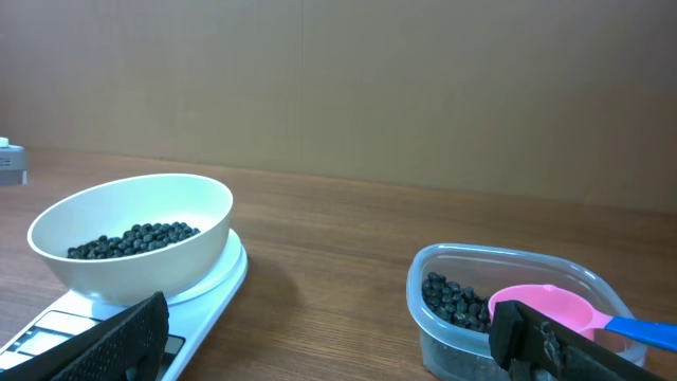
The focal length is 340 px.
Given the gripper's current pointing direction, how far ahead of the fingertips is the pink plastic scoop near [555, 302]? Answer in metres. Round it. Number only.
0.15
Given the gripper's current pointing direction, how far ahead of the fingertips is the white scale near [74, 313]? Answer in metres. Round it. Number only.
0.16
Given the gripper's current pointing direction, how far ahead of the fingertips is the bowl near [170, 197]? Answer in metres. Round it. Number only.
0.28
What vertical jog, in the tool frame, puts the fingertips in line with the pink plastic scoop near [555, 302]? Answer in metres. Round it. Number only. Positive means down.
0.13
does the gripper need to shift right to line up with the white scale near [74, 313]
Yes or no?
No
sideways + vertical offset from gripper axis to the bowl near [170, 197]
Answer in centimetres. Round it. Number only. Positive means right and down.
(-19, 10)
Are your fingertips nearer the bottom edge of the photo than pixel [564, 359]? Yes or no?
No
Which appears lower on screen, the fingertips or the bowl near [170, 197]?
The fingertips
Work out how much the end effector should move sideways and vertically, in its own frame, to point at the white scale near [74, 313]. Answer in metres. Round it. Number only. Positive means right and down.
(-0.24, 0.16)
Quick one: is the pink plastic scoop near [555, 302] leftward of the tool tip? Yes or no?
No
